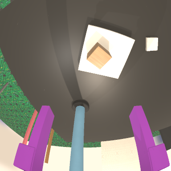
I need to know: is the block near x=98, y=56 over 58 cm from the camera? True or false?
Answer:
False
Tell me which of the spot at pixel x=146, y=72 and the box near x=111, y=44 sits nearer to the lens.
Answer:
The box near x=111, y=44
How far into the scene is the tile near x=151, y=43, counting from the camera in cm?
Answer:
About 26 cm
Verify: the spot at pixel x=170, y=78 has smaller depth from the camera than the spot at pixel x=166, y=20. True or false?
Answer:
False
Which of these is closer to the viewer: the spot at pixel x=129, y=71 or the spot at pixel x=27, y=29?
Answer:
The spot at pixel x=27, y=29
What distance separates the spot at pixel x=71, y=35 from the camera in cm?
Answer:
About 28 cm
